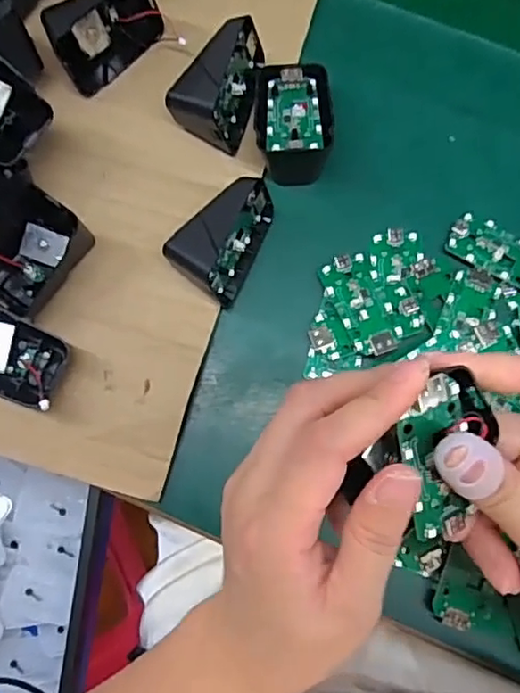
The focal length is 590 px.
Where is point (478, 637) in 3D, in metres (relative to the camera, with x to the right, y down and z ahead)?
(0.121, 0.161, 0.319)

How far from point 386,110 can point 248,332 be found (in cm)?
16.3

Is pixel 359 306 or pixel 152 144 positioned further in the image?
pixel 152 144

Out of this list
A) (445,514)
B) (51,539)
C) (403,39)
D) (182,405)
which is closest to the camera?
(445,514)

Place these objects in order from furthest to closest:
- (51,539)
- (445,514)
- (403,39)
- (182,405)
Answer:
1. (51,539)
2. (403,39)
3. (182,405)
4. (445,514)

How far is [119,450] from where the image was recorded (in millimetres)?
343

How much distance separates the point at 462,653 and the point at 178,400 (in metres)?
0.209

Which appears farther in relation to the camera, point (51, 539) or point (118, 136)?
point (51, 539)

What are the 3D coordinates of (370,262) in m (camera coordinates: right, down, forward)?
(0.067, -0.050, 0.356)

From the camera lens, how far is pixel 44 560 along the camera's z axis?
1.883 feet

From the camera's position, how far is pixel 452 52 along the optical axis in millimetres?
373

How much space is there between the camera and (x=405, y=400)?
0.649 ft

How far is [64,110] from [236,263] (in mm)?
153

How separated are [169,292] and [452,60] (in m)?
0.228

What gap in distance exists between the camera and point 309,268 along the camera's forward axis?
35.8 cm

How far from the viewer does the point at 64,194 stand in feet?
1.238

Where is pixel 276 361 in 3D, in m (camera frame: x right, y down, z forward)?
(0.010, 0.009, 0.350)

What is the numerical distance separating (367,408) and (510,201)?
0.228 m

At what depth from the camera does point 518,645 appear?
1.029ft

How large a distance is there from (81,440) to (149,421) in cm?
4.2

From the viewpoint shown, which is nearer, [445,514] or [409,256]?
[445,514]

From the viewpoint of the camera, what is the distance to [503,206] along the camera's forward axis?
14.14 inches

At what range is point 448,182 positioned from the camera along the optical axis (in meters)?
0.363
